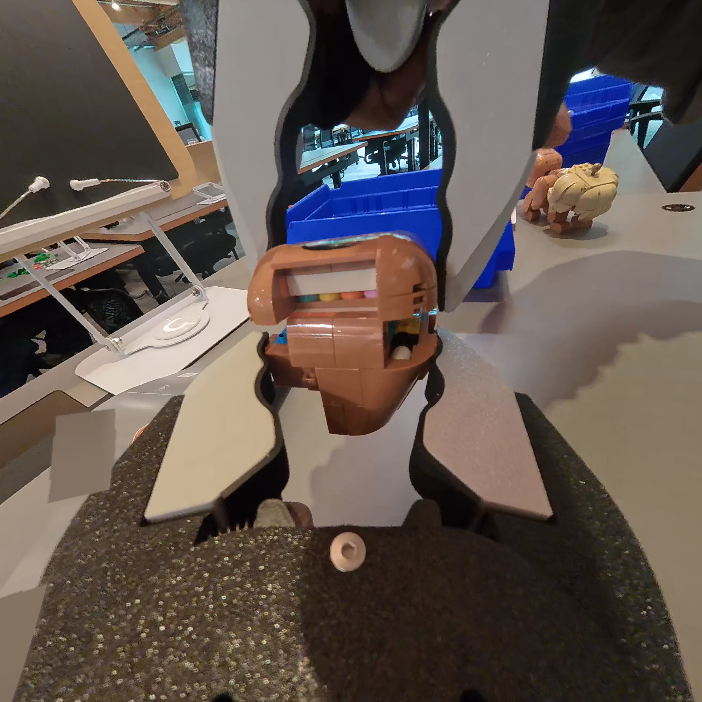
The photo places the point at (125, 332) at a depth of 442 millimeters.
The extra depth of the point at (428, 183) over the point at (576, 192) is 79 millimeters.
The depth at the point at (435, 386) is 98 millimeters.
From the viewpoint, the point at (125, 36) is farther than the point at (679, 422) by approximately 4776 millimeters.
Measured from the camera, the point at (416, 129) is 3541 millimeters away.
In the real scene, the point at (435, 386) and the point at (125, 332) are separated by 504 millimeters, point to point.
